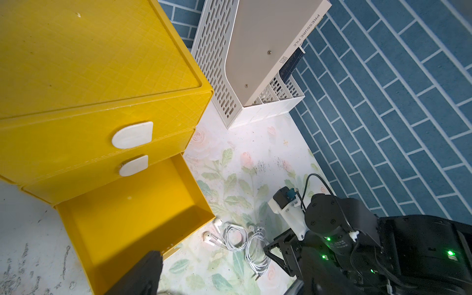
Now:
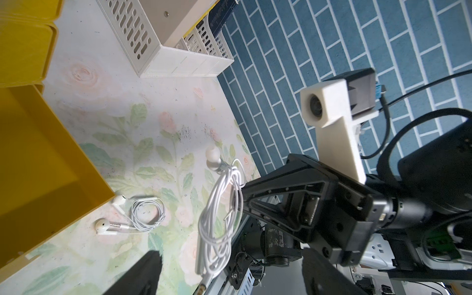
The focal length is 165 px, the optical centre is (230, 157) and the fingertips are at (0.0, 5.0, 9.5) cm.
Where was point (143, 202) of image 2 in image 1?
[233, 227]
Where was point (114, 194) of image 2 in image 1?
[214, 216]
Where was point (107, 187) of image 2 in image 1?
[210, 210]
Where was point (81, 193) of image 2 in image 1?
[195, 213]
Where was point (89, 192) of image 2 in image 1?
[199, 212]
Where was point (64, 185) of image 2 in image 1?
[188, 207]
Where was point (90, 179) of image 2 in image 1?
[201, 204]
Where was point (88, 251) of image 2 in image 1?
[198, 252]
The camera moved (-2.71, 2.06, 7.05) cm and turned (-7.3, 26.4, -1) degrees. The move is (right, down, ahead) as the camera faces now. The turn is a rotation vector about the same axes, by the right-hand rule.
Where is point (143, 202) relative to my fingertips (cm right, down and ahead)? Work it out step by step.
Same point in image 1: (233, 227)
Lens distortion: small
Corrected for the turn = (233, 227) rotated by (7.3, -26.4, 1) degrees = (152, 208)
Shift in x = 152 - 143 = 9 px, too small to triangulate
Estimated depth ≈ 28.1 cm
Right of the camera ≈ -14.8 cm
Down from the camera ≈ 7.0 cm
From the fingertips = (right, down, depth) - fingertips = (-14.8, 7.0, 28.1) - (0.0, 5.0, 9.5) = (-14.8, 2.0, 18.6) cm
Between the fingers? no
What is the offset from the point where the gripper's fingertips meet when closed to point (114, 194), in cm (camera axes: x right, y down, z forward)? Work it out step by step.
Same point in image 1: (214, 216)
Lens distortion: small, but non-square pixels can throw off triangulation
Estimated depth ≈ 19.9 cm
Right of the camera ≈ -14.0 cm
Down from the camera ≈ 4.1 cm
From the fingertips = (right, down, depth) - fingertips = (-14.0, 4.1, 19.9) - (0.0, 5.0, 9.5) = (-14.0, -0.9, 10.4) cm
Between the fingers? no
